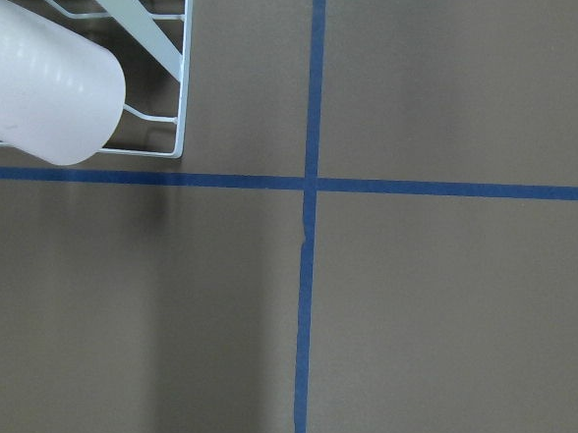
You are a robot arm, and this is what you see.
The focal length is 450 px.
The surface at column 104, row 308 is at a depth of 35.5 centimetres.
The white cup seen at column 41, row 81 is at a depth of 22.0 centimetres.
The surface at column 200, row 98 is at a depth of 35.0 centimetres.
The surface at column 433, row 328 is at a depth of 33.6 centimetres.
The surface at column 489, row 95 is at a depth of 33.4 centimetres.
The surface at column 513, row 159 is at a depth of 33.2 centimetres.
